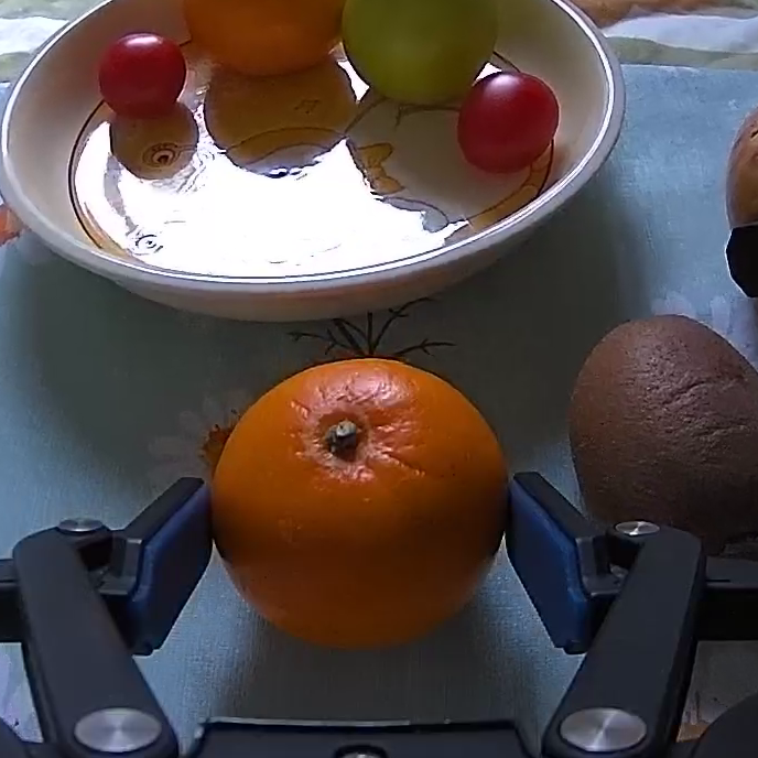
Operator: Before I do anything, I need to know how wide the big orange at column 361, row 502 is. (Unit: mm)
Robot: 51mm
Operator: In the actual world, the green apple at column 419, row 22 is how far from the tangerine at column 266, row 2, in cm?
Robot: 5cm
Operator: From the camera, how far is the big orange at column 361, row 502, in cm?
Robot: 13cm
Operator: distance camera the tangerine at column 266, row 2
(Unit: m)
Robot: 0.27m
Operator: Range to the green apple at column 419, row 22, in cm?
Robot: 25cm
